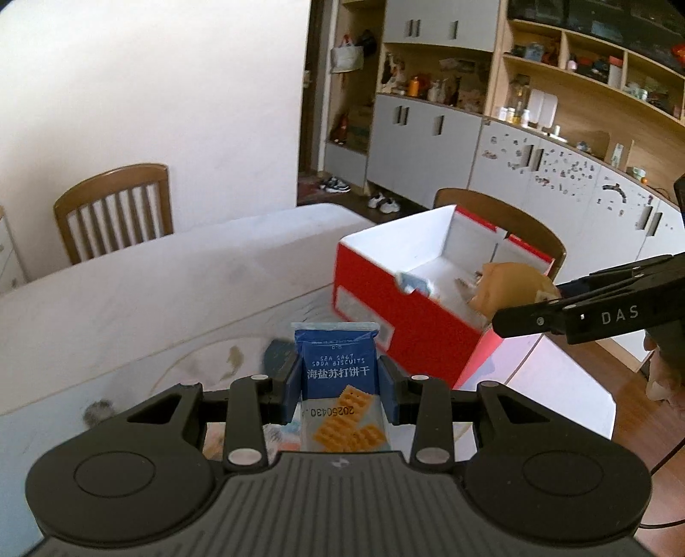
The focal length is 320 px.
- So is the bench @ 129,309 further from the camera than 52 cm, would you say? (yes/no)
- no
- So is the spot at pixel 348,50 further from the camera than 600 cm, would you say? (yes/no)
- no
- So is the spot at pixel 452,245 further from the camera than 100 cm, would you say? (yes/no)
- no
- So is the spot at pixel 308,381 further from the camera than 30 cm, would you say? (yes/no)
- no
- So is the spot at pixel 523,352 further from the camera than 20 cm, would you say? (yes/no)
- yes
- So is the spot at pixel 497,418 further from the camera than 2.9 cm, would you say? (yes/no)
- yes
